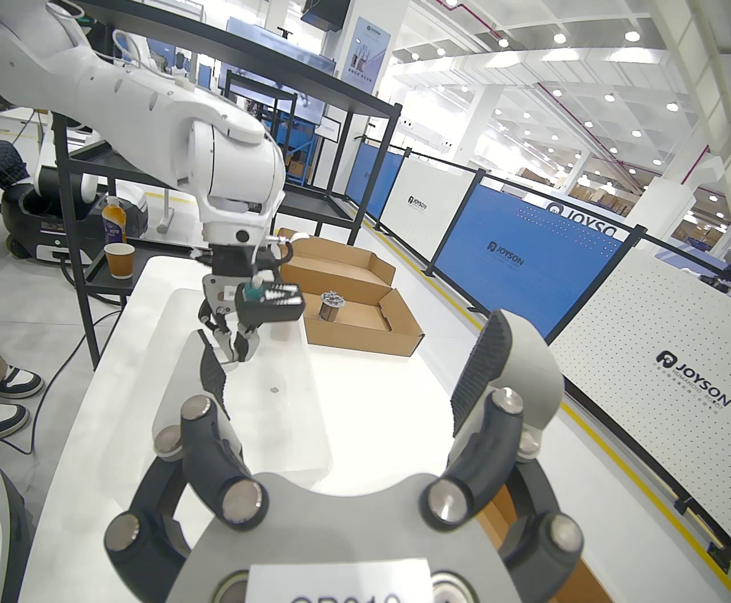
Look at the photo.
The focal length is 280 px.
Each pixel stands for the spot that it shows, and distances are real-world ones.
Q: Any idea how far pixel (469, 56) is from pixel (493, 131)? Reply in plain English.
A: approx 1.30 m
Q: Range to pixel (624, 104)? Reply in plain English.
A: Approximately 3.19 m.
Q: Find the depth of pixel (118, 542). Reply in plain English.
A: About 0.05 m from the camera.
